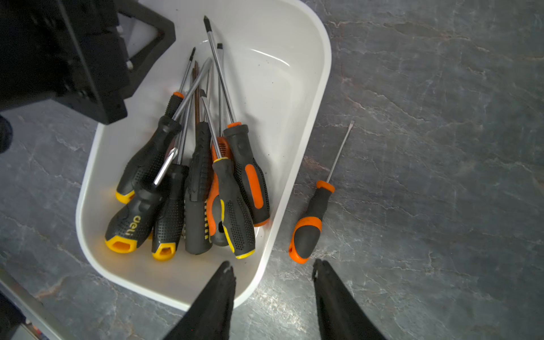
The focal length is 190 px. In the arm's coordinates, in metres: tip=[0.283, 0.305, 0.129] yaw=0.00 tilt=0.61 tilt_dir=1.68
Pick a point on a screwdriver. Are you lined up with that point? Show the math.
Screwdriver: at (306, 233)
Where the gripper would land if lowered vertically: (281, 232)
Offset right in the picture: about 0.026 m
Offset up in the picture: about 0.004 m
Picture right, in the arm's axes = (cos(yaw), sin(yaw)) = (cos(0.00), sin(0.00)) = (1.000, 0.000)
Picture up, in the arm's axes = (-sin(yaw), cos(yaw)) = (0.000, 1.000)
Move = offset right * picture right + offset up * picture up = 0.026 * (1.000, 0.000) + 0.004 * (0.000, 1.000) = (0.026, 0.004) m
New position = tip + move = (0.283, 0.305) + (0.026, 0.004) = (0.309, 0.309) m
Length of the move = sqrt(0.026^2 + 0.004^2) = 0.026 m
Lined up (within 0.02 m)? 0.026 >= 0.02, so no
